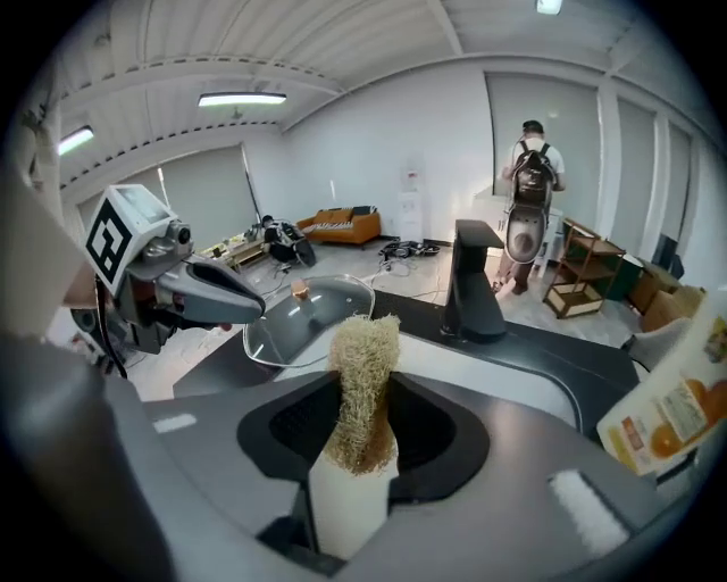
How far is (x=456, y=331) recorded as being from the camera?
256 mm

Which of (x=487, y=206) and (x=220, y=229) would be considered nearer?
(x=487, y=206)

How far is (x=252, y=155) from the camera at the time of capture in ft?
8.830

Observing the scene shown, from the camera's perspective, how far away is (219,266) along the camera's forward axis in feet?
0.516

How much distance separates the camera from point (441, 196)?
211.8 cm

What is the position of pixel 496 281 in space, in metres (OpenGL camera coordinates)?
(1.336, 0.070, -1.507)

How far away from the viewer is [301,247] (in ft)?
8.190

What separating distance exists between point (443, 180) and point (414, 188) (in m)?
0.421

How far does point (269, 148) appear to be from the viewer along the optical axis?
2.868 meters

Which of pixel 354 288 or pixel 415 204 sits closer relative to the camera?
pixel 354 288

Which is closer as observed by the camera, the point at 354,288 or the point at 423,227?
the point at 354,288

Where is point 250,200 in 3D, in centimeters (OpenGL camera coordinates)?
(-254.4, 192.2, -309.9)

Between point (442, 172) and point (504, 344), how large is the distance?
2.508m

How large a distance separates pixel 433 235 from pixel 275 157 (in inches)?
149.34

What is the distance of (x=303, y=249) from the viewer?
251.2 centimetres

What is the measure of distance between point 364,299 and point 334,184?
11.202 ft

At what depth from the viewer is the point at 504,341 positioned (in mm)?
228
